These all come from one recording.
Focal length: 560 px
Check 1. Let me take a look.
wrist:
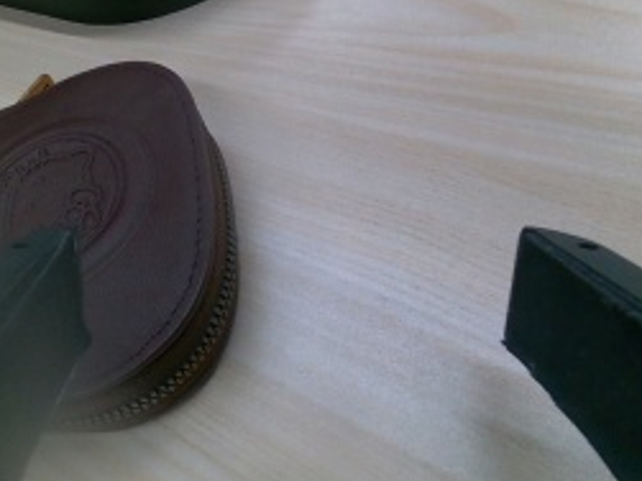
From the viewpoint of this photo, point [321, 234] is 160 millimetres away.
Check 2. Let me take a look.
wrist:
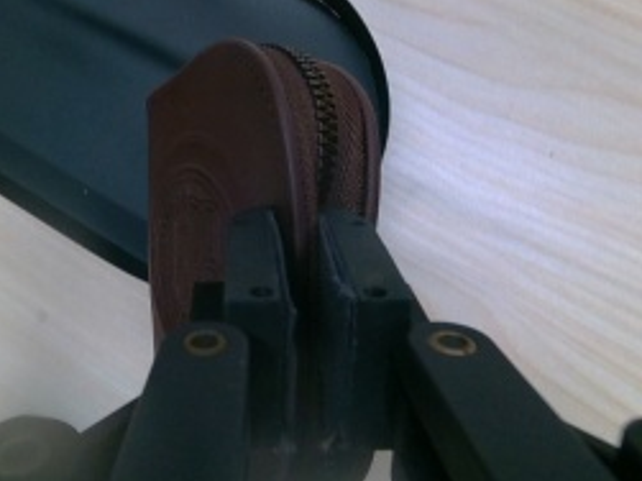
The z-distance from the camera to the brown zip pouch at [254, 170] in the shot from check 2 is 108 millimetres.
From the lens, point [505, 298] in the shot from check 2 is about 260 millimetres away.
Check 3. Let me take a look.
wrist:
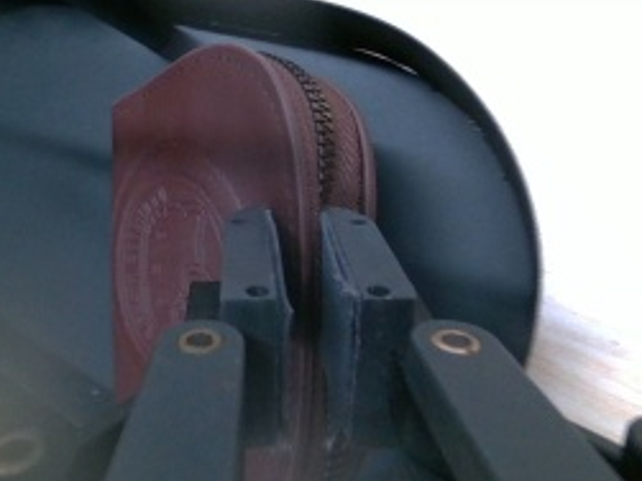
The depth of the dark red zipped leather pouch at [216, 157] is 116 millimetres.
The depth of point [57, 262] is 197 millimetres.
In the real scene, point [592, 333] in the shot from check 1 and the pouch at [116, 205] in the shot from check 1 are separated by 111 millimetres, point to point.
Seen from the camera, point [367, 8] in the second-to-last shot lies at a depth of 256 millimetres.
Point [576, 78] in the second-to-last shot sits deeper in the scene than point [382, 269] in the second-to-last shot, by 170 millimetres.
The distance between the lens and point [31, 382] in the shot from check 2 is 268 millimetres.
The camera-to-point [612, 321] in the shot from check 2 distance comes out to 259 millimetres.
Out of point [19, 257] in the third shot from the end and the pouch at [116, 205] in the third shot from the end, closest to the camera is point [19, 257] in the third shot from the end.
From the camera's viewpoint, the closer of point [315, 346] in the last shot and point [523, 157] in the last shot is point [315, 346] in the last shot.
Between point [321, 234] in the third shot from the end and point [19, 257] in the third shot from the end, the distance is 94 millimetres.
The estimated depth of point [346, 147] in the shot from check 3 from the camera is 110 millimetres.
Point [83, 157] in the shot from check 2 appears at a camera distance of 262 millimetres.
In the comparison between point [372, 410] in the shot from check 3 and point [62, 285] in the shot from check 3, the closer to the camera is point [372, 410] in the shot from check 3.
